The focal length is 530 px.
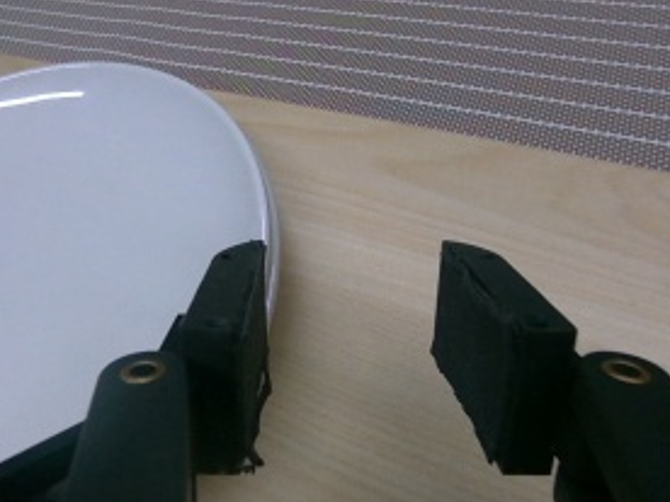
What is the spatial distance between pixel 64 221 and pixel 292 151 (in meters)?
0.092

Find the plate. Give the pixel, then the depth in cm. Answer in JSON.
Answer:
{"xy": [13, 258], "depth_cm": 19.1}

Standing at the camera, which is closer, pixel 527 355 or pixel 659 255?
pixel 527 355

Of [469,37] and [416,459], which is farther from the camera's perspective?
[469,37]

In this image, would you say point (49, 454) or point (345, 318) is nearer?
point (49, 454)

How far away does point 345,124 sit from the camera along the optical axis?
0.703 ft

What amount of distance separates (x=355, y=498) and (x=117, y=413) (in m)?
0.098

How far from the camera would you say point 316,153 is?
20.8cm

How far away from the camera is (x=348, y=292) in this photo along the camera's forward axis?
174mm

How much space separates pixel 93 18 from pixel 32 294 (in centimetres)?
17.9

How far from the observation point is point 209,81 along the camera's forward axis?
0.240m

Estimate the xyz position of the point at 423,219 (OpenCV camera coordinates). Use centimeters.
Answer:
(3.0, -1.1, 18.5)

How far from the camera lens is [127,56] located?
26.0 cm

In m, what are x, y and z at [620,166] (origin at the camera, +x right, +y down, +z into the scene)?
(0.097, -0.029, 0.185)

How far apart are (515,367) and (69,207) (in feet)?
0.597

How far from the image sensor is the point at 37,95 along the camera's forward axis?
0.216 meters

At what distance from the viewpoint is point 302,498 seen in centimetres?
14.3

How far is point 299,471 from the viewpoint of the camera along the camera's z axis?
14.6 centimetres
